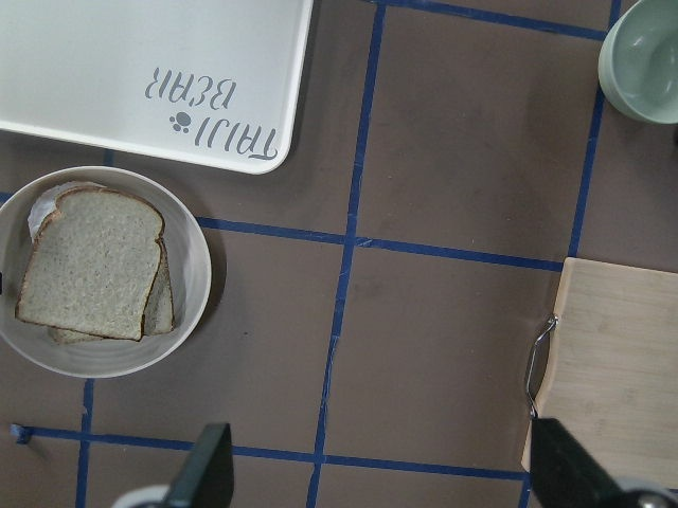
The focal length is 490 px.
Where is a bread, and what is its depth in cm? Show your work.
Pixel: (90, 275)
Edge pixels: (76, 331), (112, 189)
Size in the image = sqrt((112 - 76)**2 + (331 - 189)**2) = 146 px
Physical size ~ 14.0 cm
Depth = focal length * physical size / size in the image = 490 * 14.0 / 146 = 47.0 cm
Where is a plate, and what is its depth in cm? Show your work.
Pixel: (102, 359)
Edge pixels: (105, 167), (105, 377)
Size in the image = 377 - 167 = 210 px
Physical size ~ 20.5 cm
Depth = focal length * physical size / size in the image = 490 * 20.5 / 210 = 47.8 cm
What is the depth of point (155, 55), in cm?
46.8
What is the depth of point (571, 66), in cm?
49.5
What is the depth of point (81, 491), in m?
0.52
